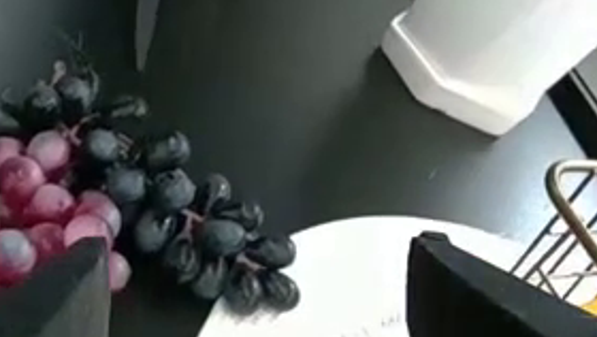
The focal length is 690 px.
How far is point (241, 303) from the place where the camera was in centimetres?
30.7

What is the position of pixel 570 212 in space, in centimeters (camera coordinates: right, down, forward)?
(8.9, 1.4, 24.3)

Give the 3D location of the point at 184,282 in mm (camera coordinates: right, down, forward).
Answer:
(-50, 49, 299)

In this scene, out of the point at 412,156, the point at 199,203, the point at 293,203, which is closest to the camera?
the point at 199,203

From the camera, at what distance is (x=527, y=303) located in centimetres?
8.5

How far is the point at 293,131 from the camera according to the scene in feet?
1.392

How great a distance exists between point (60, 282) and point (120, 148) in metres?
0.213

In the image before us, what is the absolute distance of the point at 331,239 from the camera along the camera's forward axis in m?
0.371

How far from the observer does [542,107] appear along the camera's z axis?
1.928 feet

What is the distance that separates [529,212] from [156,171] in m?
0.275

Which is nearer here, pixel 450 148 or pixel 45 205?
pixel 45 205

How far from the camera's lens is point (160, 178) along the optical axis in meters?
0.292

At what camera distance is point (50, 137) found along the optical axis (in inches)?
11.01

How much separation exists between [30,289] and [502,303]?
5.6 centimetres

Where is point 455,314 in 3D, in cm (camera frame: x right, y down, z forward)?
(1.9, 1.8, 9.2)

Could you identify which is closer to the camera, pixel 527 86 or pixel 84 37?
pixel 84 37

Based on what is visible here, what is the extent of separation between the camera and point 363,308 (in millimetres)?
347

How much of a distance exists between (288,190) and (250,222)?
7.6cm

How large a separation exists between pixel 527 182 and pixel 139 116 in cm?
29.0

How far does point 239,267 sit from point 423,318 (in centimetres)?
21.3

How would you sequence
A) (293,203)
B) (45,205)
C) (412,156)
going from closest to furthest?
(45,205)
(293,203)
(412,156)

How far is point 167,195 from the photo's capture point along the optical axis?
0.945 feet

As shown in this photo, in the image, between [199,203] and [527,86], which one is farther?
[527,86]
